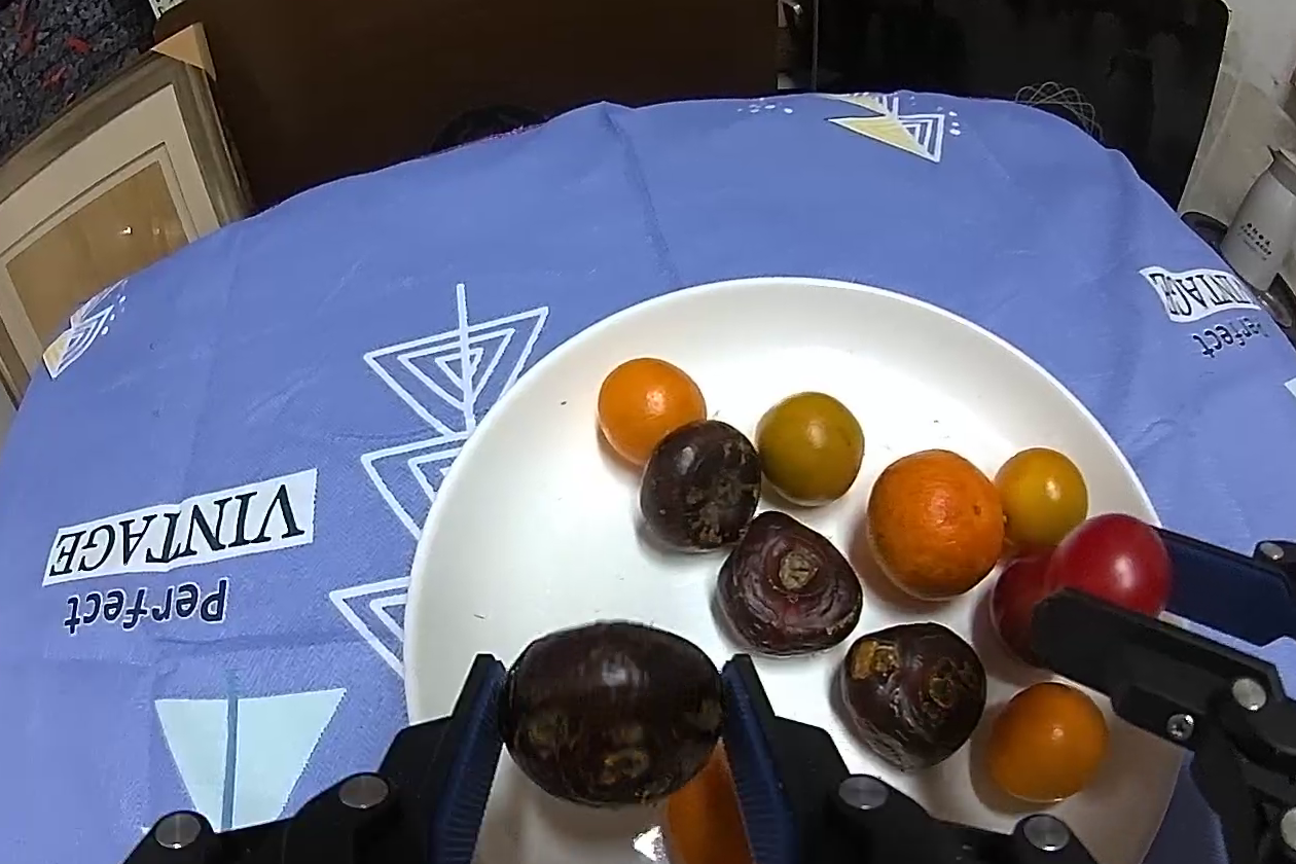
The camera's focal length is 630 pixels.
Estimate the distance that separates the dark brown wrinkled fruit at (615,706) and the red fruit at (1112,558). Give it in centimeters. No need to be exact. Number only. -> 10
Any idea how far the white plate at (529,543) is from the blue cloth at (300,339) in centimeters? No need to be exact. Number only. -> 18
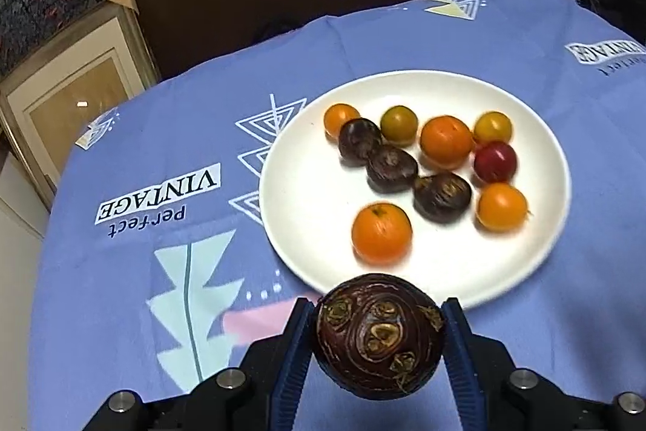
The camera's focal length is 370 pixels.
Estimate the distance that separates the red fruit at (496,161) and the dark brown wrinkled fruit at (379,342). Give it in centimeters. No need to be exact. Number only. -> 22
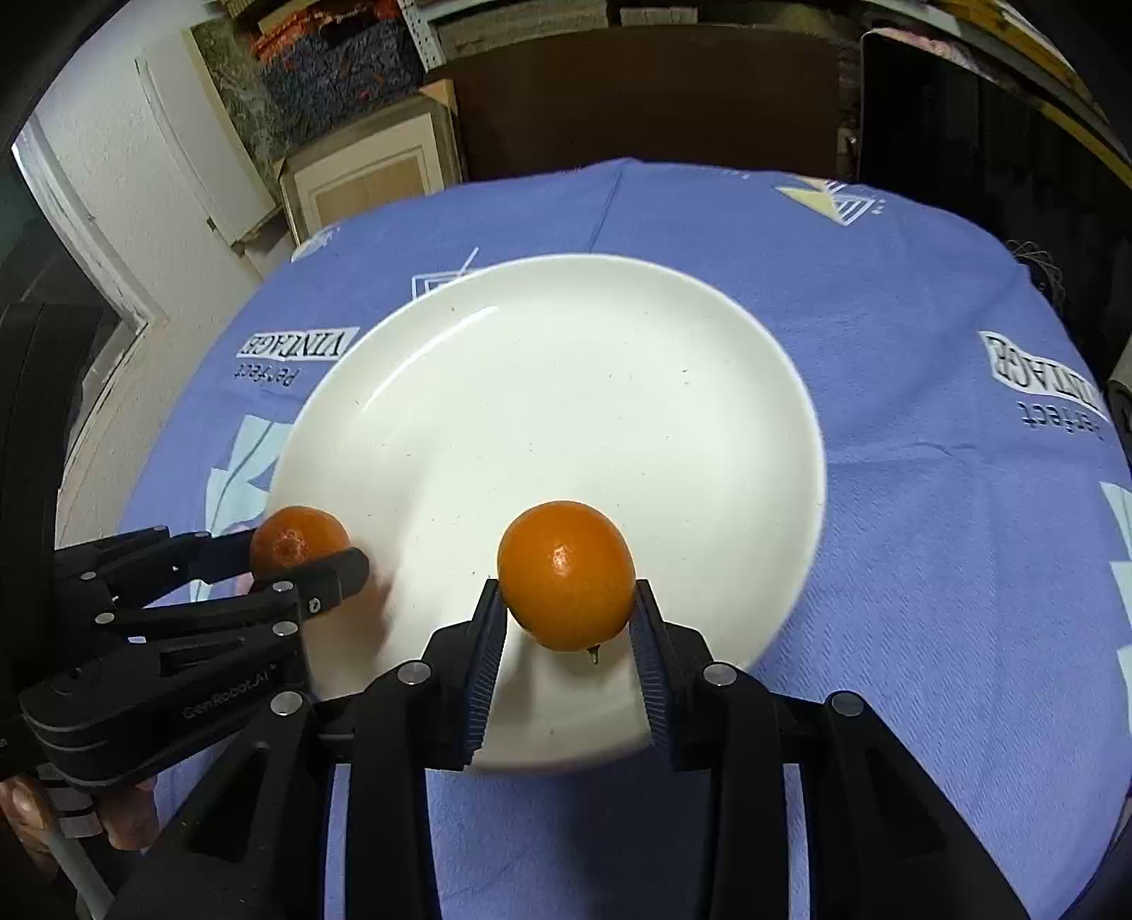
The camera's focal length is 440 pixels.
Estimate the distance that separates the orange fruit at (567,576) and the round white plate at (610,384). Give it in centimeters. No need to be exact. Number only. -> 13
